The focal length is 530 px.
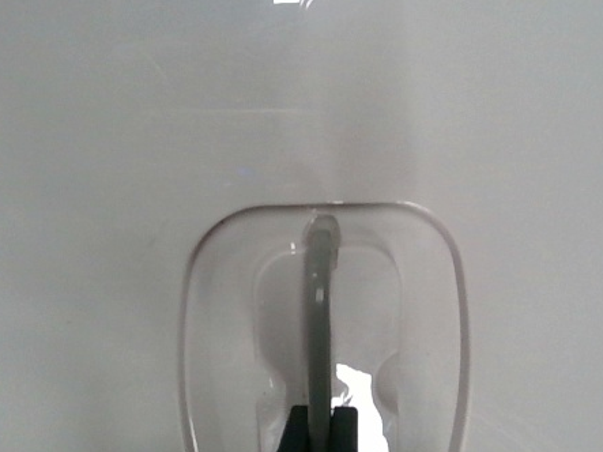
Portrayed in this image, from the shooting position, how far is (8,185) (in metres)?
0.164

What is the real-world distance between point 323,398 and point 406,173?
0.074 metres

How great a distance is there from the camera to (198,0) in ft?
0.522

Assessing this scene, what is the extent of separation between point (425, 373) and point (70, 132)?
0.135 meters

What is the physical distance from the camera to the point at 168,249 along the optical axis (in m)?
0.170

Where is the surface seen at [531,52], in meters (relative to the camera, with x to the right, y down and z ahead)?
(0.071, -0.054, 0.160)

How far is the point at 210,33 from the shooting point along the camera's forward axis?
0.161 m

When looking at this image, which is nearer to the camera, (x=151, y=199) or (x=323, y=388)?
(x=323, y=388)

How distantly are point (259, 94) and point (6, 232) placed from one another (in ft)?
0.281

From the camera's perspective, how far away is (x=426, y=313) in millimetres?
176

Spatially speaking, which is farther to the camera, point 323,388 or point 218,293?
point 218,293

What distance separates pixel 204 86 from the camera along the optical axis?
0.164 metres

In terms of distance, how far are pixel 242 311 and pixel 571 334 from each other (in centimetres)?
11.1

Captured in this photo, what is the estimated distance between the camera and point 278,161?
16.5 cm

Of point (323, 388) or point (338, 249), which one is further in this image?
point (338, 249)

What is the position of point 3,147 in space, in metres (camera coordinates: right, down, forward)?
(-0.086, -0.022, 0.163)

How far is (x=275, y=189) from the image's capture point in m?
0.166

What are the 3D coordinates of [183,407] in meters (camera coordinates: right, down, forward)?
(-0.039, 0.060, 0.175)

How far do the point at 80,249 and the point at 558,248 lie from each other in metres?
0.152

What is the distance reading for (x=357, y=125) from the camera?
165 millimetres

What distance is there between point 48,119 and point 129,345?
2.86 inches
